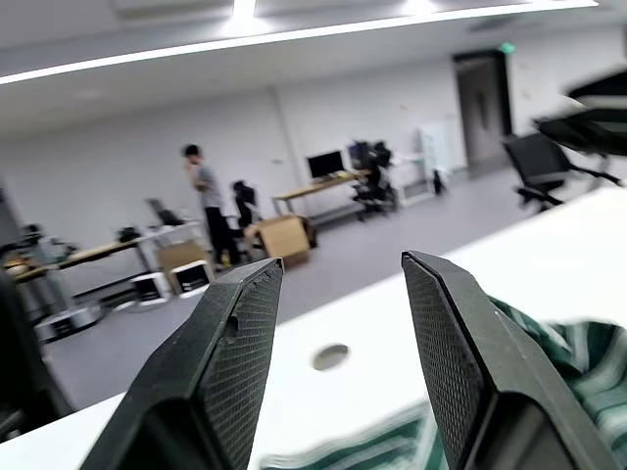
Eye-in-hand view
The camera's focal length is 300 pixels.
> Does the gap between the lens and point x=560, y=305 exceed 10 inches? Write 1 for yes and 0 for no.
1
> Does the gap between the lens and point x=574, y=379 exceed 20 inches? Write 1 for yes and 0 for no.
0
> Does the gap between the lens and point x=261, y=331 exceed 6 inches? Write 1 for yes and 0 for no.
0
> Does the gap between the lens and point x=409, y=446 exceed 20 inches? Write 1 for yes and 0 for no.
0
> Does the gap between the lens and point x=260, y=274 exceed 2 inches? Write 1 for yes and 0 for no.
1
